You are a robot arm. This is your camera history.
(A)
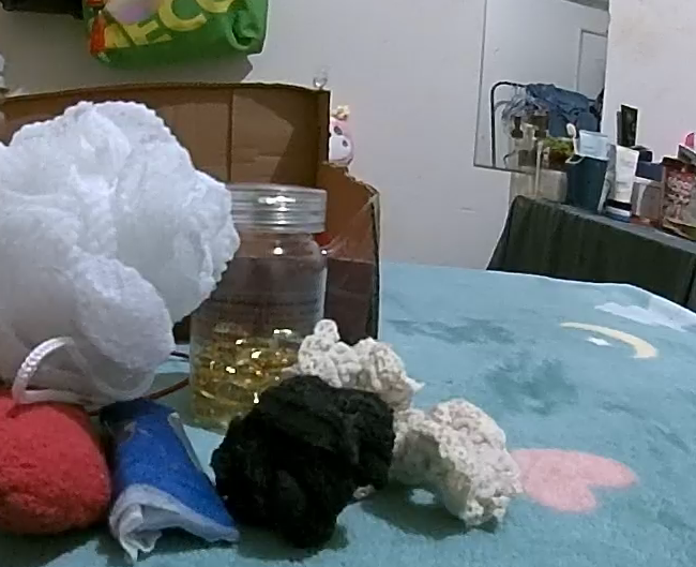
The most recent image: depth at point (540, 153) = 53.8 inches.
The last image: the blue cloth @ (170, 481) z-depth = 5.5 inches.
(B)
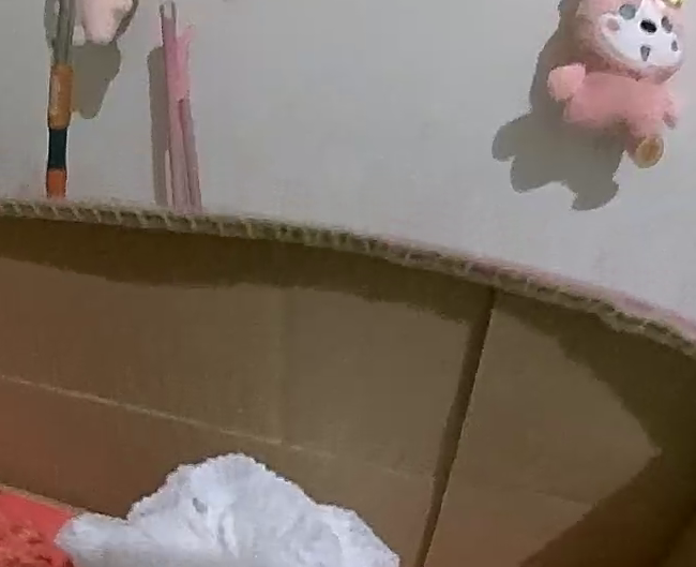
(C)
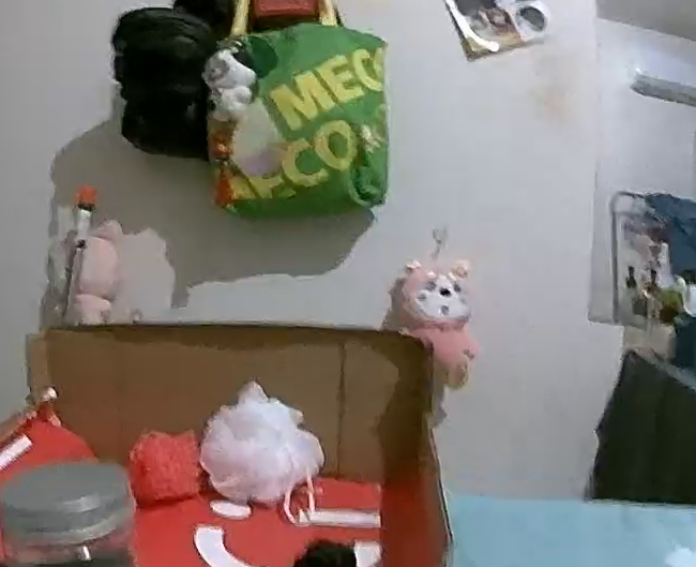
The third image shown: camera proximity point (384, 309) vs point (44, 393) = Point (44, 393).
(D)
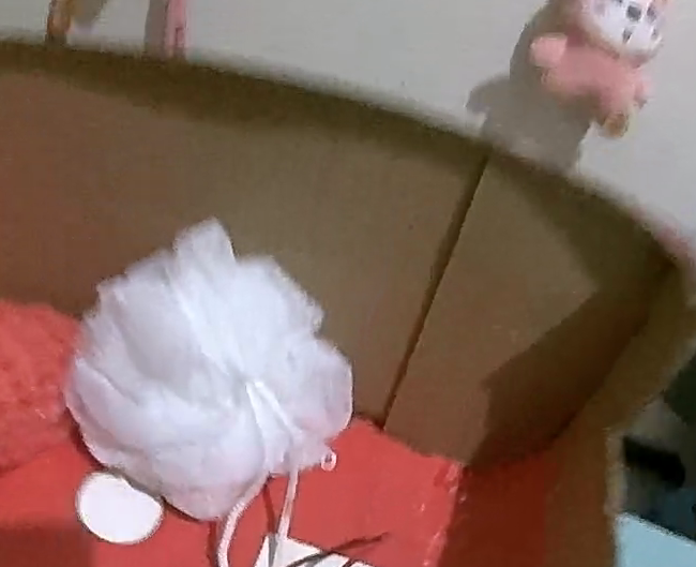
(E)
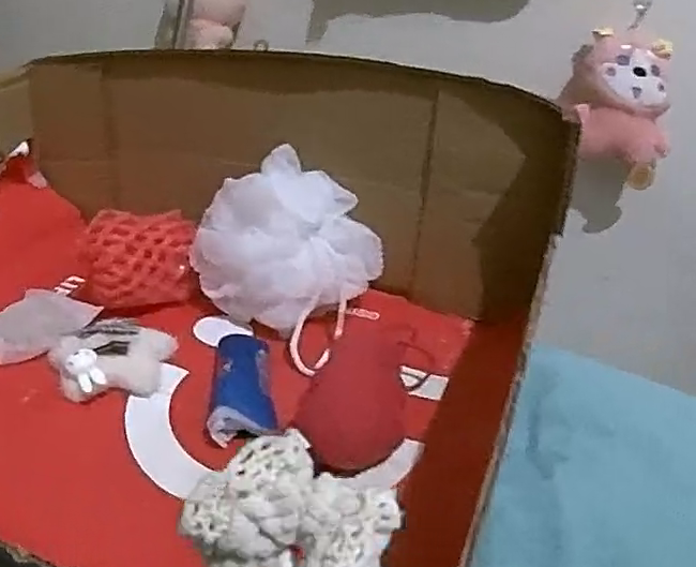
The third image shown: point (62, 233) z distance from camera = 55.8 inches.
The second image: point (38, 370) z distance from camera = 7.5 inches.
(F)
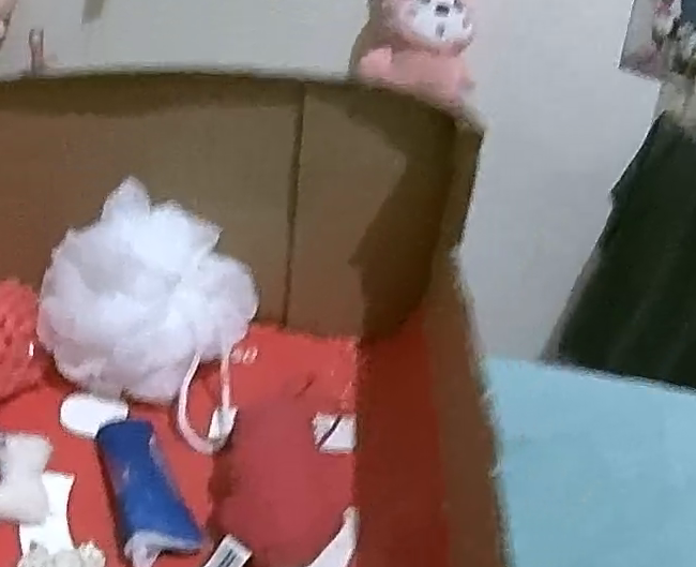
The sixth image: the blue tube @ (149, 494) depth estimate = 8.9 inches.
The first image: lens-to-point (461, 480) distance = 6.1 inches.
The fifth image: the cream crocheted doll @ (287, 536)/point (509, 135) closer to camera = The cream crocheted doll @ (287, 536).
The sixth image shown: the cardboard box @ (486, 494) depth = 7.2 inches.
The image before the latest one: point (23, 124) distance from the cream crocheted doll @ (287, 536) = 16.3 inches.
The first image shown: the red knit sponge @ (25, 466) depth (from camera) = 4.8 inches.
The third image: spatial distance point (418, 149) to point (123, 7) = 29.1 inches.
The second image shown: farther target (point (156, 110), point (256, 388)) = Point (156, 110).
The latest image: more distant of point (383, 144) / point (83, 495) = Point (383, 144).
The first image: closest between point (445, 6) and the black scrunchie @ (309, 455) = The black scrunchie @ (309, 455).
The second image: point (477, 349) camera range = 5.7 inches.
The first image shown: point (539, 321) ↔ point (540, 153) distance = 41.6 inches.
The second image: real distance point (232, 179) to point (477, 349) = 39.1 inches.
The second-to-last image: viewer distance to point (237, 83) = 14.7 inches.
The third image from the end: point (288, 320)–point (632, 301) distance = 4.6 inches.
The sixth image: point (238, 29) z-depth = 41.0 inches.
